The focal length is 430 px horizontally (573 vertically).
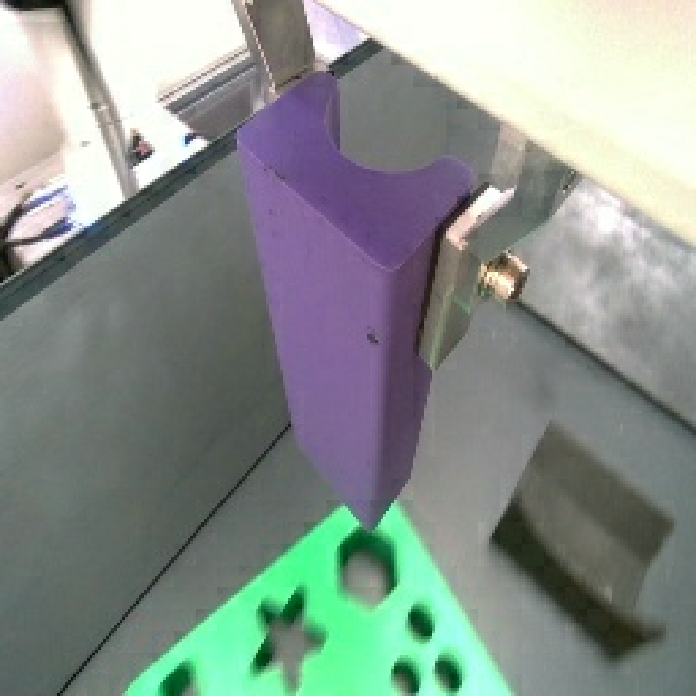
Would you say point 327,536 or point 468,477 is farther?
point 468,477

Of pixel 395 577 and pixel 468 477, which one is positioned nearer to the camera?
pixel 395 577

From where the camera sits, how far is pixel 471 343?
51.6cm

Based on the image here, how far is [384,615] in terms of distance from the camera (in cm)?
32.8

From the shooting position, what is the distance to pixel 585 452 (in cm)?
40.8

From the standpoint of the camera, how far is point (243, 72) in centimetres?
89.5

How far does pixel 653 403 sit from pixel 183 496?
20.08 inches

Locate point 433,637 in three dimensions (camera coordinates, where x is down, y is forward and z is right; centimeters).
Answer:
(16.3, 32.1, 7.1)

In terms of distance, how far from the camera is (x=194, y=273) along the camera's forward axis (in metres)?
0.399

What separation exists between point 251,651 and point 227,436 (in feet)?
0.502

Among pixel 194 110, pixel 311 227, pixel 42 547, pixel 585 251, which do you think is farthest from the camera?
pixel 194 110

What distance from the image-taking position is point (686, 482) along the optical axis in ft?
1.418

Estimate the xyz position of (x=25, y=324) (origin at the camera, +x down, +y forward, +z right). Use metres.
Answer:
(-0.015, 0.327, -0.244)

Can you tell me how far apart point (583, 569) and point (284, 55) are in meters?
0.410

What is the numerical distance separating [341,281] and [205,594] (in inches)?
13.23

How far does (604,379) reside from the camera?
0.492 meters

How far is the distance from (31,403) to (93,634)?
0.506 ft

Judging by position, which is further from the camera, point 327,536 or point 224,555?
point 224,555

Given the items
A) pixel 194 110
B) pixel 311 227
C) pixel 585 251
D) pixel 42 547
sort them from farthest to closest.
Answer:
pixel 194 110, pixel 585 251, pixel 42 547, pixel 311 227

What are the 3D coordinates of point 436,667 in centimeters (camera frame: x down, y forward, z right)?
(18.8, 33.5, 7.6)

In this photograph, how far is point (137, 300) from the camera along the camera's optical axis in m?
0.372

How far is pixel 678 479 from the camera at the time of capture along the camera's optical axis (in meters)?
0.434

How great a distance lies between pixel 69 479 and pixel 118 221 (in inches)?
6.68
